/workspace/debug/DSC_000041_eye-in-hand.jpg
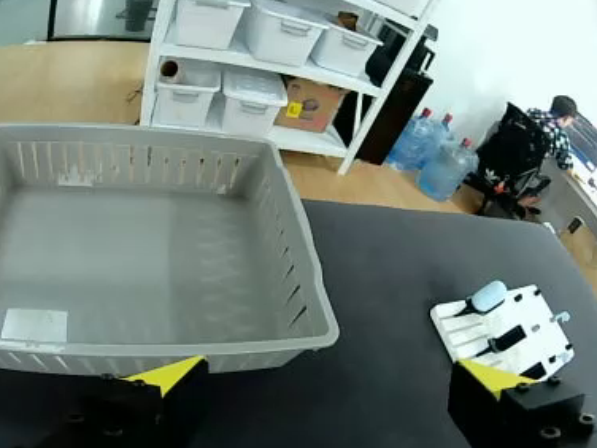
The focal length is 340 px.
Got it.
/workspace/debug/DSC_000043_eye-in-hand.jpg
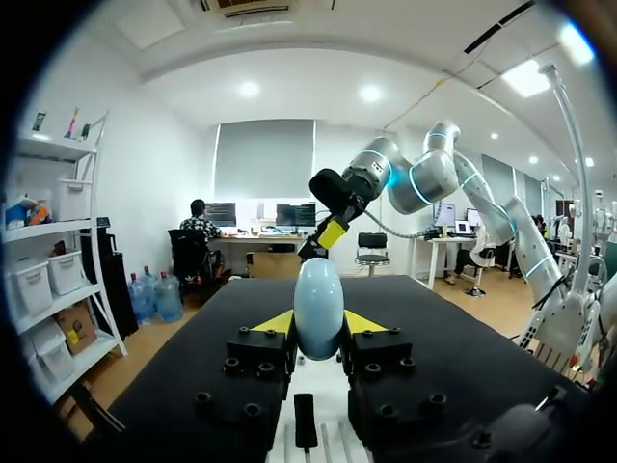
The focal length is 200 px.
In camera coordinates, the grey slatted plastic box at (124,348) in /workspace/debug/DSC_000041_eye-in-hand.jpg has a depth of 0.18 m.
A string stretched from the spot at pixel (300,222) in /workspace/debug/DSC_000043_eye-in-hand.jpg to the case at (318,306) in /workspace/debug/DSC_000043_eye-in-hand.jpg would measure 2.63 m.
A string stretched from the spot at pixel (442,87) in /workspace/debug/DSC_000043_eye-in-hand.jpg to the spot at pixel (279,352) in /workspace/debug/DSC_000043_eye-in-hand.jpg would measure 2.65 m.
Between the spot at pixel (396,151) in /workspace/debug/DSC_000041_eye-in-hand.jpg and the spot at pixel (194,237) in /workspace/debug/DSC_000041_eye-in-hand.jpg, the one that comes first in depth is the spot at pixel (194,237) in /workspace/debug/DSC_000041_eye-in-hand.jpg.
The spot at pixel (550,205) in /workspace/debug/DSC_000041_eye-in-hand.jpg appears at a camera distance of 2.36 m.
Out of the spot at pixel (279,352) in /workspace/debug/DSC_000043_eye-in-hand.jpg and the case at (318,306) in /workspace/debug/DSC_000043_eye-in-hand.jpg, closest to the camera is the spot at pixel (279,352) in /workspace/debug/DSC_000043_eye-in-hand.jpg.
